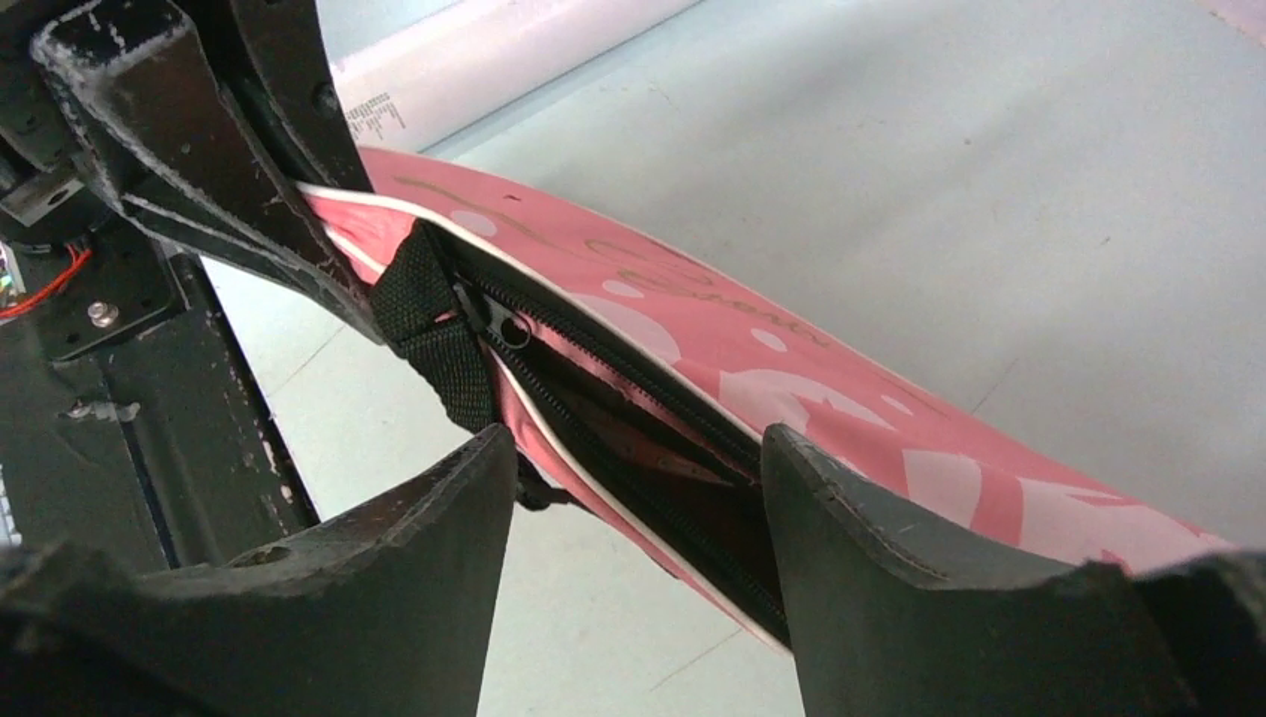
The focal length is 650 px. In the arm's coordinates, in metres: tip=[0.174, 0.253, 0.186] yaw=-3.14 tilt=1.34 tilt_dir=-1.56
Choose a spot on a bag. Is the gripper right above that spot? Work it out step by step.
Bag: pixel (578, 336)
Going straight down, the gripper lands at: (636, 458)
Error right in the picture ~ -0.014 m
Error up in the picture ~ 0.025 m
Picture right, in the arm's axes = (cos(yaw), sin(yaw)) = (cos(-3.14), sin(-3.14)) = (-1.000, -0.002)
Picture up, in the arm's axes = (-sin(yaw), cos(yaw)) = (0.002, -1.000)
Move = error right * picture right + error up * picture up = -0.014 * (-1.000, -0.002) + 0.025 * (0.002, -1.000) = (0.014, -0.025) m
New position = tip + move = (0.174, 0.253) + (0.014, -0.025) = (0.188, 0.228) m
Length of the move = sqrt(0.014**2 + (-0.025)**2) = 0.029 m
Lined up (within 0.02 m)? 0.029 >= 0.02, so no
